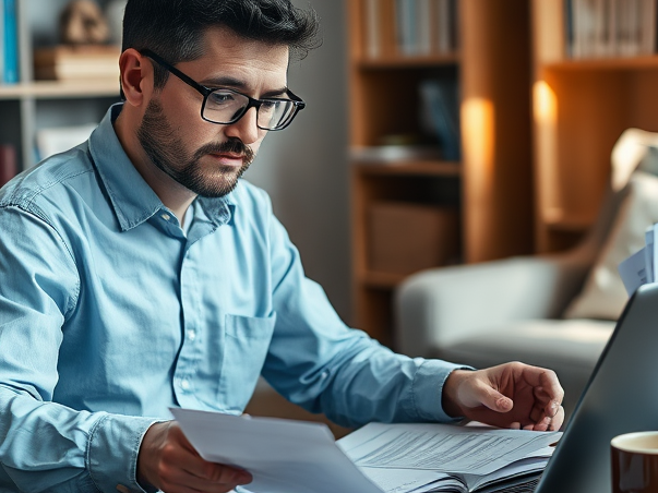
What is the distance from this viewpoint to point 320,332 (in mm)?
1659

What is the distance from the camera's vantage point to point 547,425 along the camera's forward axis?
1.31 m

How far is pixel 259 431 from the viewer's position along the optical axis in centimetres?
86

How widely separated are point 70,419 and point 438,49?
3310mm

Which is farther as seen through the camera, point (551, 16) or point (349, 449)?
point (551, 16)

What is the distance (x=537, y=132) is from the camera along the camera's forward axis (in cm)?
390

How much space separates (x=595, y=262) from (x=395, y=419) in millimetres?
2222

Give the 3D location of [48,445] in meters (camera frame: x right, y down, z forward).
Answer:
(-0.25, 0.18, 1.14)

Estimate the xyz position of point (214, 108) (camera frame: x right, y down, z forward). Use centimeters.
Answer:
(-13, -16, 144)

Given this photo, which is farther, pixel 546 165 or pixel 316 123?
pixel 316 123

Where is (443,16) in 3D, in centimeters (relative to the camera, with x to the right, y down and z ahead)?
(38, -77, 426)

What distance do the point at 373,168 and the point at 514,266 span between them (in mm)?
1085

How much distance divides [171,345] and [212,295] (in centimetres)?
9

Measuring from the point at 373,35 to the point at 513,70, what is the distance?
0.55 metres

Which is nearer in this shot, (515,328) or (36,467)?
(36,467)

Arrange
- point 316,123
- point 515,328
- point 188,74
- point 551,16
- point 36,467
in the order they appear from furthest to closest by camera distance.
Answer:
point 316,123 → point 551,16 → point 515,328 → point 188,74 → point 36,467

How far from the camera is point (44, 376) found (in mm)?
1261

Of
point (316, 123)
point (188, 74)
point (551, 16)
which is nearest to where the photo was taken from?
point (188, 74)

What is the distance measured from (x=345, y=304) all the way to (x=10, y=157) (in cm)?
160

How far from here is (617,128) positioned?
164 inches

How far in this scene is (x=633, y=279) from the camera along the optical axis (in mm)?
1145

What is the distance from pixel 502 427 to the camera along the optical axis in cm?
133

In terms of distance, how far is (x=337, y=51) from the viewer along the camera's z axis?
493cm
